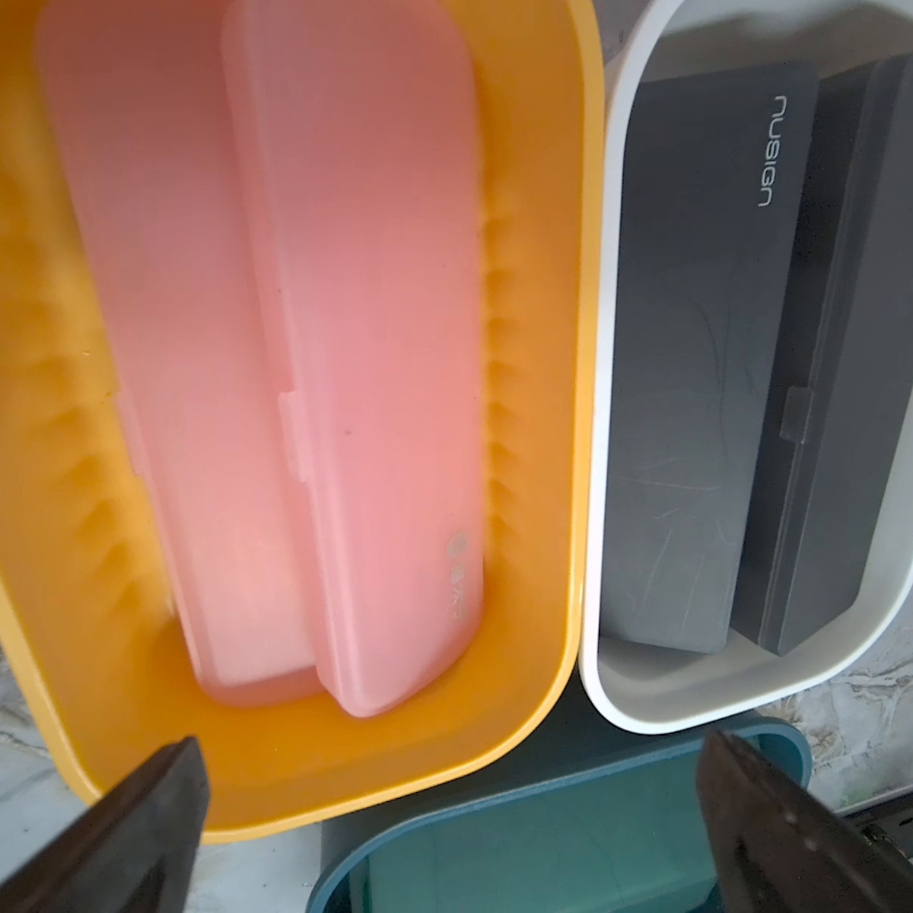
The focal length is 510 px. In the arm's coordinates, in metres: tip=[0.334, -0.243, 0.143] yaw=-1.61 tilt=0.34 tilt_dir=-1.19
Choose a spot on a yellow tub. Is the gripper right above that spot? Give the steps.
Yellow tub: at (588, 315)
Where the gripper would land: (373, 544)
Gap right in the picture ≈ 0.058 m
Gap up in the picture ≈ 0.071 m
Picture right, in the arm's axes = (cos(yaw), sin(yaw)) = (cos(-1.61), sin(-1.61)) = (-0.039, -0.999)
Picture up, in the arm's axes = (-sin(yaw), cos(yaw)) = (0.999, -0.039)
Move = gap right * picture right + gap up * picture up = 0.058 * (-0.039, -0.999) + 0.071 * (0.999, -0.039) = (0.069, -0.061) m
New position = tip + move = (0.334, -0.243) + (0.069, -0.061) = (0.403, -0.304) m
Length of the move = sqrt(0.069^2 + (-0.061)^2) = 0.092 m
Lined up (within 0.02 m)? 0.092 >= 0.02, so no
